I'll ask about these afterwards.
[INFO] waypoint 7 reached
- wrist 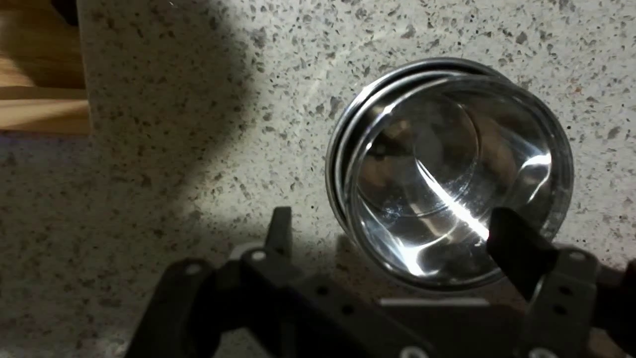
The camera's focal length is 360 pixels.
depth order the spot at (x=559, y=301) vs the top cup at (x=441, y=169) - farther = the top cup at (x=441, y=169)
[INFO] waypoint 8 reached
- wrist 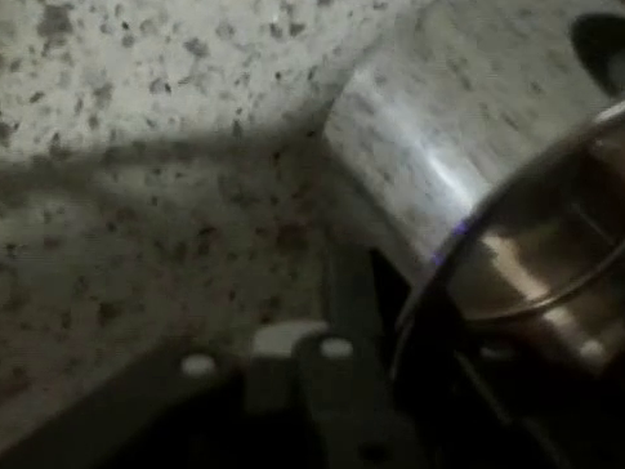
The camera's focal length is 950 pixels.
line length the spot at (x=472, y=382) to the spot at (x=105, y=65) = 0.128 m
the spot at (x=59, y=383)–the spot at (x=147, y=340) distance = 0.026 m
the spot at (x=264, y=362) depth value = 0.133 m
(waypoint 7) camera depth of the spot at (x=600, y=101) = 0.239 m
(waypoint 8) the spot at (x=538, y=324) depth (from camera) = 0.211 m
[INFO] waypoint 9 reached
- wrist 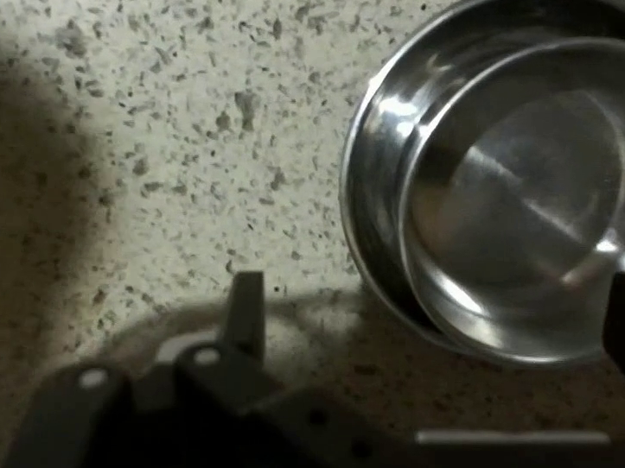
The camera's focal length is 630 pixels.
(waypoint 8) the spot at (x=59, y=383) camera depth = 0.246 m
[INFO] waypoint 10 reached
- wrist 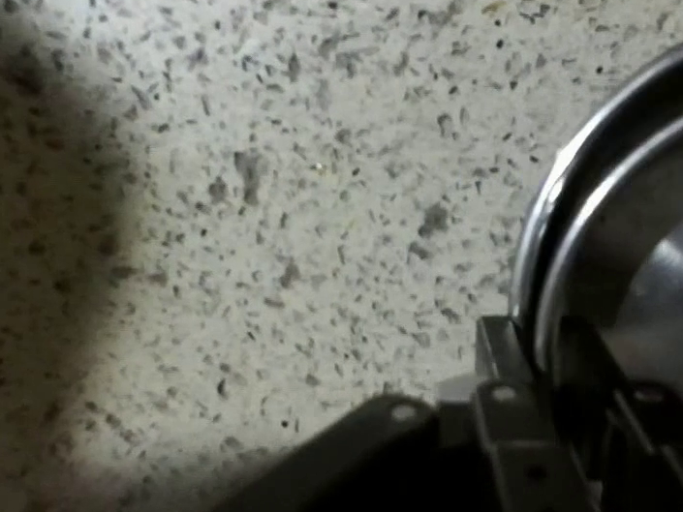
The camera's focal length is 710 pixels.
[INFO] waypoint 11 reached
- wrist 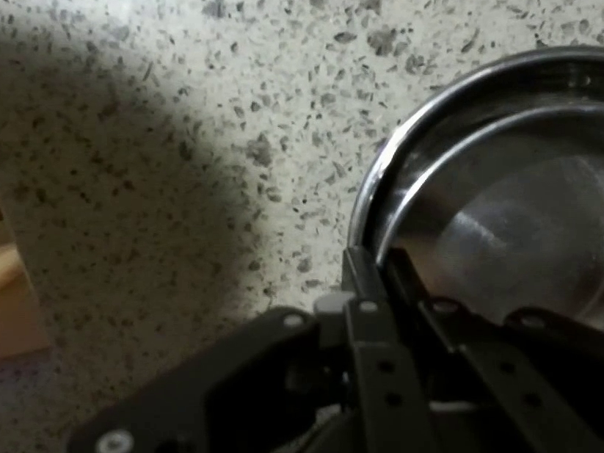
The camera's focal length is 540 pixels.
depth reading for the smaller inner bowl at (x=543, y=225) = 0.197 m
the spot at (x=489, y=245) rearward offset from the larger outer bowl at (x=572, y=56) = 0.035 m
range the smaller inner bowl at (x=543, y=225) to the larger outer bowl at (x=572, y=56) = 0.060 m
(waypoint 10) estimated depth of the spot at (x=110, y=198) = 0.197 m
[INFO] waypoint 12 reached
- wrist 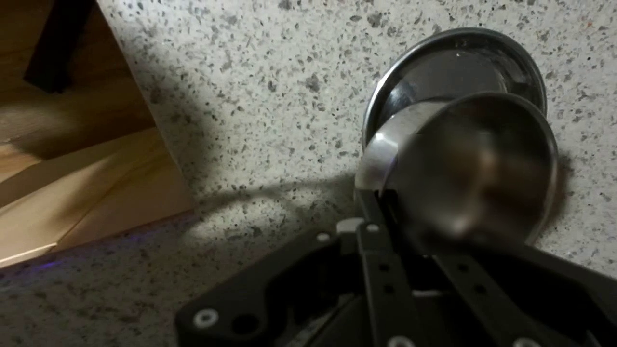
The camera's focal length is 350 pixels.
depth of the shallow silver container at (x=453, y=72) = 0.242 m
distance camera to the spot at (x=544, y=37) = 0.257 m
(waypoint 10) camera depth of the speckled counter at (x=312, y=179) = 0.189 m
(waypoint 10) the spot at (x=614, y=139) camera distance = 0.154 m
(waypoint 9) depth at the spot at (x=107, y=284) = 0.242 m
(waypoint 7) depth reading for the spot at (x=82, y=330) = 0.279 m
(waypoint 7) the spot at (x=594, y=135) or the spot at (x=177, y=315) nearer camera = the spot at (x=177, y=315)
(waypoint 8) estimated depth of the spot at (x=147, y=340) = 0.248 m
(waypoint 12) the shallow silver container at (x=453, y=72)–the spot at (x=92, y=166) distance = 0.735 m
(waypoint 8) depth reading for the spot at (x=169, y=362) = 0.121 m
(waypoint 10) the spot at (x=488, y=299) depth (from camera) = 0.188 m
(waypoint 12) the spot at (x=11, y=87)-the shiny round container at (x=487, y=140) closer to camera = the shiny round container at (x=487, y=140)
